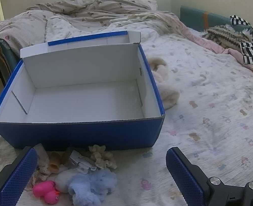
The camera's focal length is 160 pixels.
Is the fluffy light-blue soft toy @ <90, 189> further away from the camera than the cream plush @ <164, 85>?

Nope.

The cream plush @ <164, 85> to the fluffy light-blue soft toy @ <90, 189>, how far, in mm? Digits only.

305

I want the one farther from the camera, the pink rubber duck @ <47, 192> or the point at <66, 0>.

point at <66, 0>

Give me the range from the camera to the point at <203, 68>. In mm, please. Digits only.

610

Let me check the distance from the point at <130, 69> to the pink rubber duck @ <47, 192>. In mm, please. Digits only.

365

